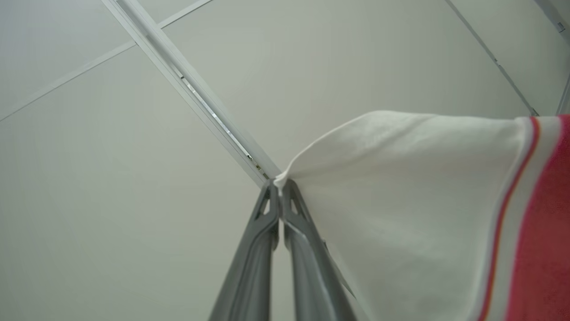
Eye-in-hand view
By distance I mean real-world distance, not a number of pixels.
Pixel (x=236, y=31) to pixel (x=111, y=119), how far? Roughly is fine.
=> About 42 centimeters, straight-line.
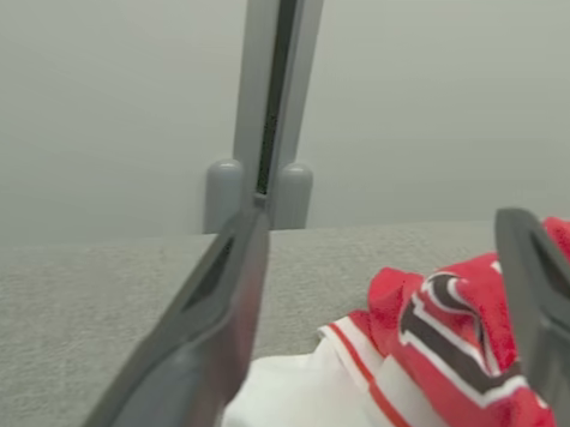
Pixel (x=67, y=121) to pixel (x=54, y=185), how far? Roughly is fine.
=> About 7 centimeters, straight-line.
